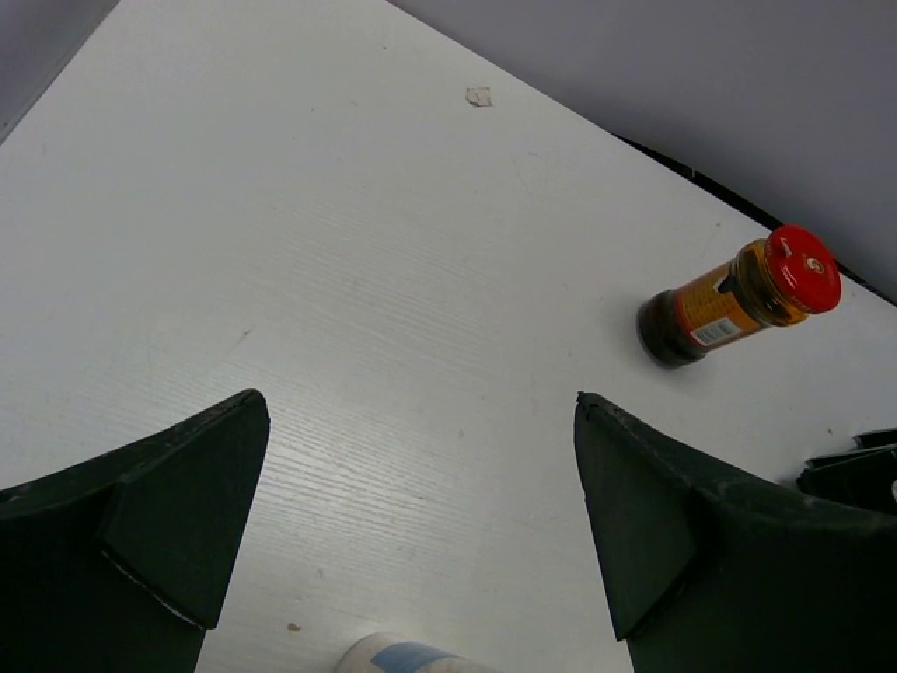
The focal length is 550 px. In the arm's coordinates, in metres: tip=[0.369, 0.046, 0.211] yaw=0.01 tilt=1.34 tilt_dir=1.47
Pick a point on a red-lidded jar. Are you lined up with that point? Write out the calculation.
Red-lidded jar: pixel (782, 279)
Where the gripper would land if lowered vertically: (282, 502)
Offset right in the image ≈ 0.280 m
Offset up in the image ≈ 0.143 m
Image right, in the arm's axes = (cos(yaw), sin(yaw)) = (cos(0.01), sin(0.01)) = (1.000, 0.010)
Image up, in the arm's axes = (-sin(yaw), cos(yaw)) = (-0.010, 1.000)
Move = offset right * image right + offset up * image up = 0.280 * (1.000, 0.010) + 0.143 * (-0.010, 1.000) = (0.279, 0.146) m
New position = tip + move = (0.369, 0.046) + (0.279, 0.146) = (0.648, 0.192) m
Length of the move = sqrt(0.279^2 + 0.146^2) = 0.315 m
Lined up (within 0.02 m)? 0.315 >= 0.02, so no
